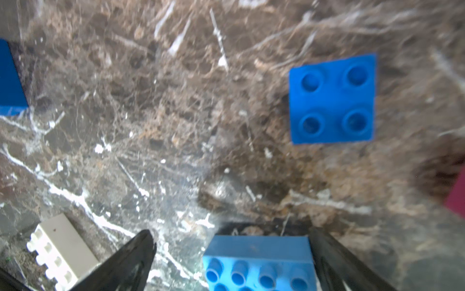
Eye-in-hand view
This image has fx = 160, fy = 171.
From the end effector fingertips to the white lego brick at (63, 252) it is 0.18 m.
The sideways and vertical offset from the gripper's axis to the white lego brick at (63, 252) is 0.16 m to the left and 0.07 m down.
